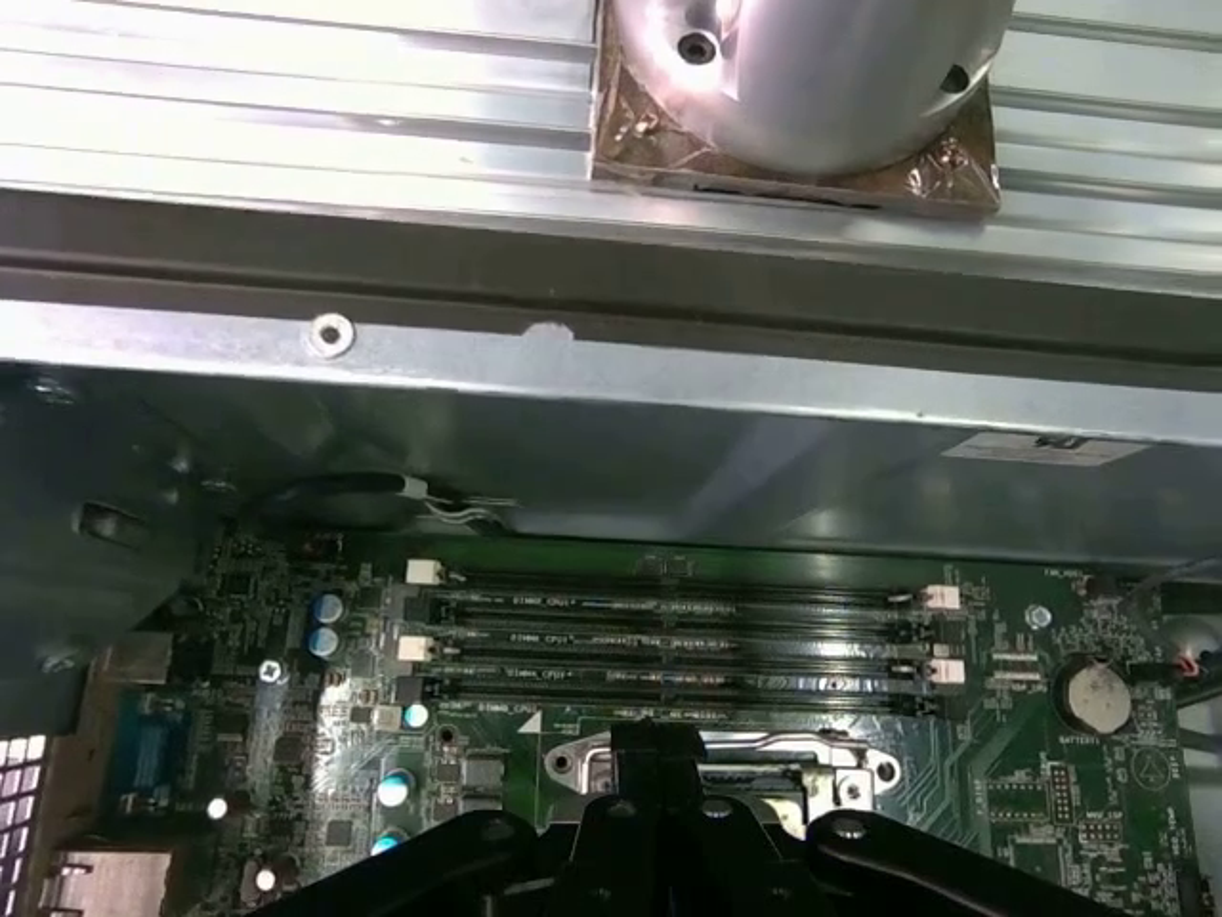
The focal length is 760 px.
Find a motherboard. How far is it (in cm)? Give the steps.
Location: (371, 688)
Edges: (121, 724), (1175, 724)
Size in the image = 1175 − 121 = 1054 px
Physical size ≈ 30.8 cm
Distance from the camera = focal length × physical size ÷ size in the image = 760 × 30.8 ÷ 1054 = 22.2 cm
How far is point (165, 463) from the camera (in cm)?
15.1
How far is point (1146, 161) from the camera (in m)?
0.312
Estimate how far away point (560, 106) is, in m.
0.296
